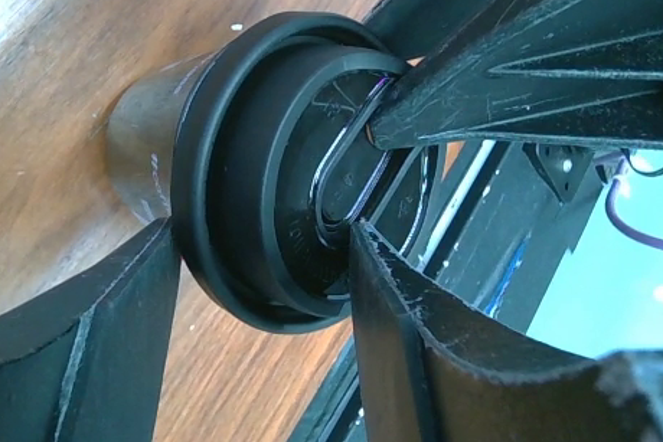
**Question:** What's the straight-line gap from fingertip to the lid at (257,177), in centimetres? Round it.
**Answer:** 3 cm

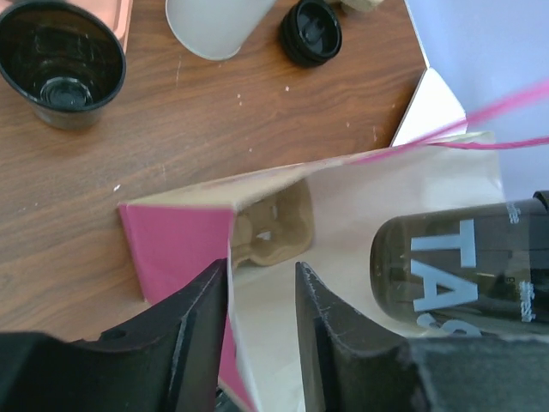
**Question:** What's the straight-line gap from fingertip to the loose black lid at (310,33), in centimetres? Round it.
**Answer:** 44 cm

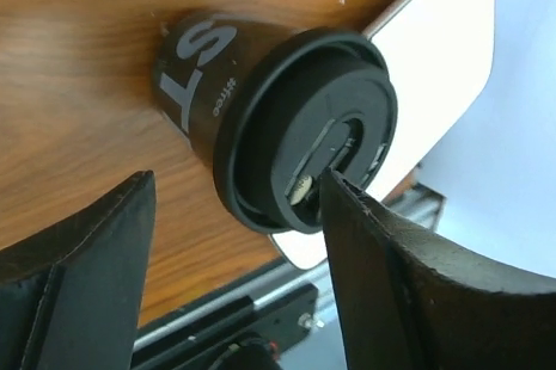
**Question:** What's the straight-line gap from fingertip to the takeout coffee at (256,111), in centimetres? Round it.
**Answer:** 3 cm

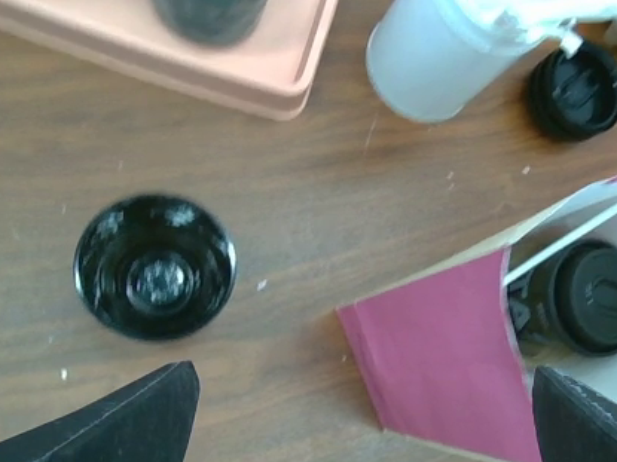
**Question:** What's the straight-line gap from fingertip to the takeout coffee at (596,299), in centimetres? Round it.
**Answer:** 31 cm

